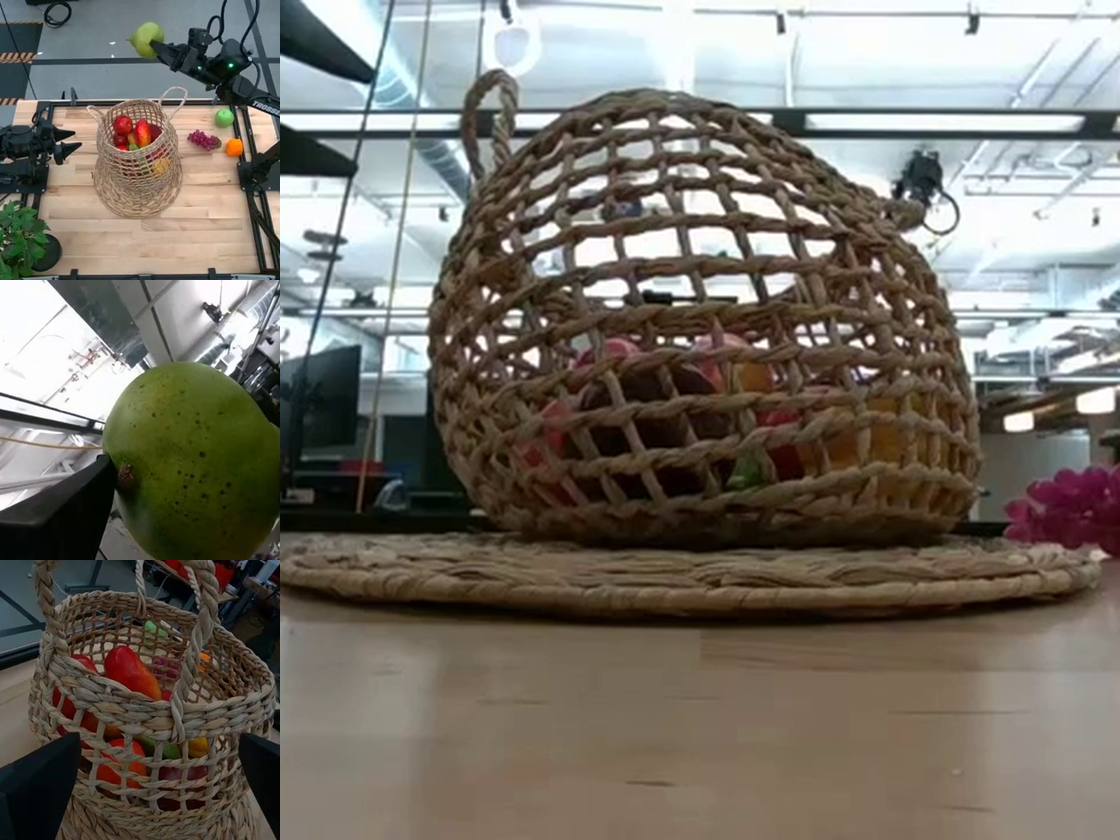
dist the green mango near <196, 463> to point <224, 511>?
The distance from the green mango near <196, 463> to point <224, 511> is 0.019 m.
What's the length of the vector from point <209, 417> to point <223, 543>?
Straight-line distance, point <209, 417> to point <223, 543>: 0.044 m.
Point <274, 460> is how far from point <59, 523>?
The vector from point <59, 523> to point <274, 460> has a length of 0.074 m.
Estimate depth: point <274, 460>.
Point <274, 460> sits 0.088 m from the camera.
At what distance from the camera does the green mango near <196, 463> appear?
The depth at the green mango near <196, 463> is 0.083 m.
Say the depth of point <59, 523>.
Relative to the camera, point <59, 523> sits at a depth of 0.066 m.
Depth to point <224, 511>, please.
The camera is separated from point <224, 511> by 0.081 m.
